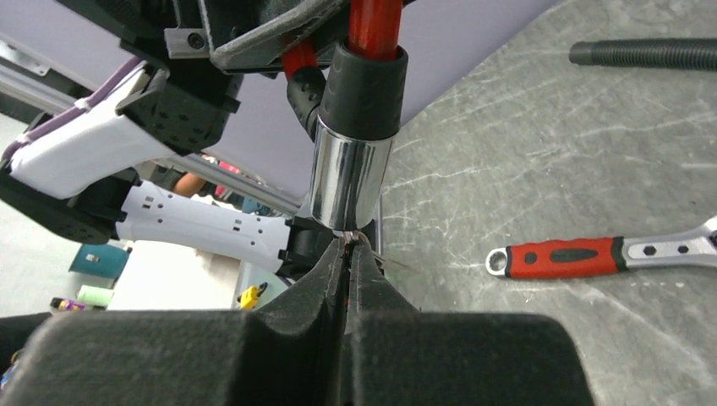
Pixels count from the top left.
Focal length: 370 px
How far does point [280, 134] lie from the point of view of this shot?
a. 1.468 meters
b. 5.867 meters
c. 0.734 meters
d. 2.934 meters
c.
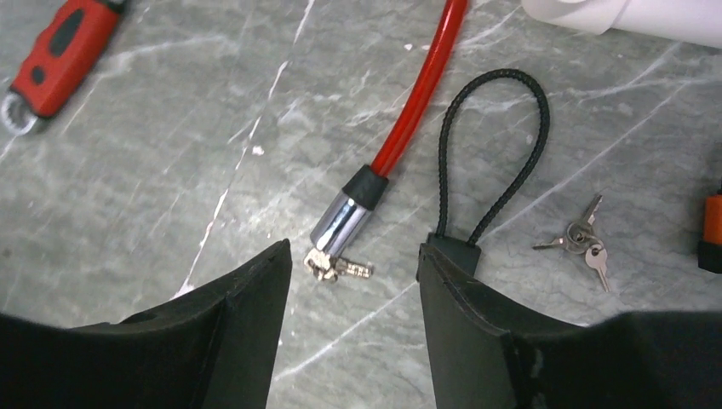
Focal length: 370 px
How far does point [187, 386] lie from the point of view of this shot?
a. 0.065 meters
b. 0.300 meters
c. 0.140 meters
a.
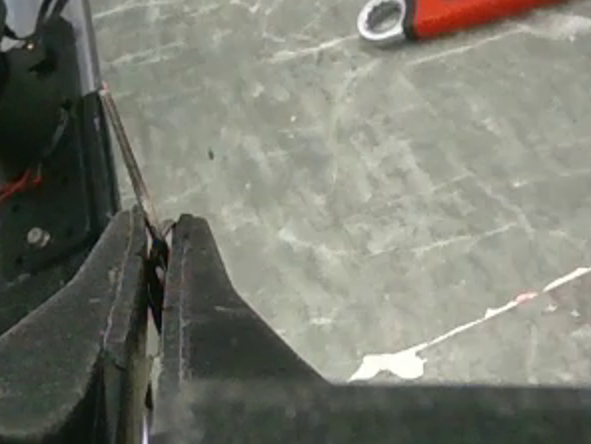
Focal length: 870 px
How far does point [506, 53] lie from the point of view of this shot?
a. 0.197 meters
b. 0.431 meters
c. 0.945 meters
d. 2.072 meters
b.
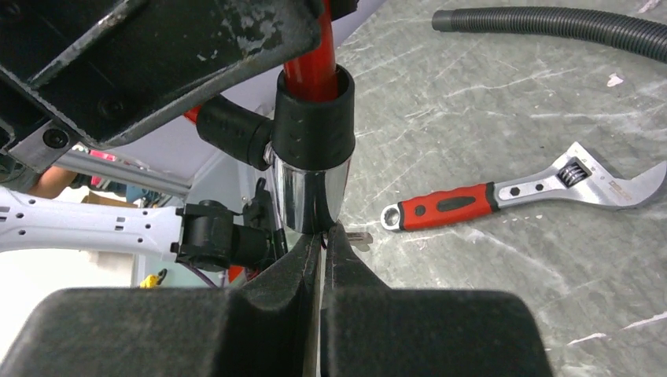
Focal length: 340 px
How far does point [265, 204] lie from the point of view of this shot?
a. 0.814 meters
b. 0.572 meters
b.
